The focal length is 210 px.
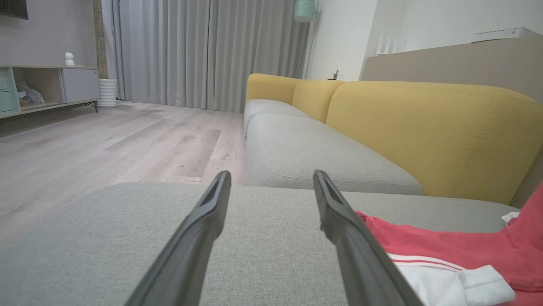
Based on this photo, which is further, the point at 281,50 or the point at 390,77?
the point at 281,50

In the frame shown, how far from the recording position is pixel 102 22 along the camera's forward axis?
242.6 cm

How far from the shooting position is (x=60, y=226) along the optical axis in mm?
274

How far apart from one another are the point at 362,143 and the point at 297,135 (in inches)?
17.28

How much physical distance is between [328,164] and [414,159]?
0.387 m

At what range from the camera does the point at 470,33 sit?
1123 mm

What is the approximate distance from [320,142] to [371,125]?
39.7 cm

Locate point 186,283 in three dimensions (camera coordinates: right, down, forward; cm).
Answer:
(-2.3, 3.3, 5.6)

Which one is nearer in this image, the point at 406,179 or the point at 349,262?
the point at 349,262

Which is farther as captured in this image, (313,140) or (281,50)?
(281,50)

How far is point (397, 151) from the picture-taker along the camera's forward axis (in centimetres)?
87.9

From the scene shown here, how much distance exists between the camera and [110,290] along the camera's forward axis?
19.3cm

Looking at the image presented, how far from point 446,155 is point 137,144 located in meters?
1.878

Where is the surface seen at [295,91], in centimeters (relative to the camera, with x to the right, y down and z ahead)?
(32.0, -90.8, 265.4)

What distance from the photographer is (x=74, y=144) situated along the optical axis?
1444mm

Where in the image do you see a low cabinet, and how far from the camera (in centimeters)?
(42, 85), 180.1 centimeters

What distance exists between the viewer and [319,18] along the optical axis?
115.50 inches

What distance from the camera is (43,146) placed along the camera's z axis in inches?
52.85
